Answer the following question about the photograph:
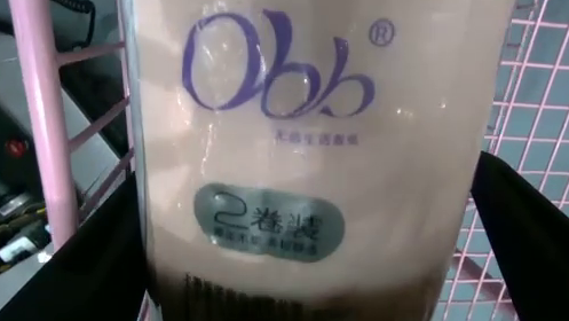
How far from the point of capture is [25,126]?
568mm

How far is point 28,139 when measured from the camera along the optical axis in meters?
0.577

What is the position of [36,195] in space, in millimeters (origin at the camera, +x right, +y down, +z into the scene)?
(-425, 60, 637)

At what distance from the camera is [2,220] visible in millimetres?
644

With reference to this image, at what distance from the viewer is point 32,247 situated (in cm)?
66.6

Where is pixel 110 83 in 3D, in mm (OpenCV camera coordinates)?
(-333, -146, 721)

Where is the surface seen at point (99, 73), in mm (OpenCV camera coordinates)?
(-350, -161, 712)

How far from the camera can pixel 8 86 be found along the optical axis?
545 mm

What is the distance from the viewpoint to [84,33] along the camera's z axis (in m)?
0.668

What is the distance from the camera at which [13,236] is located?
2.271 feet

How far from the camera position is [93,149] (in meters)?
0.587

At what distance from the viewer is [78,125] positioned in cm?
57.6
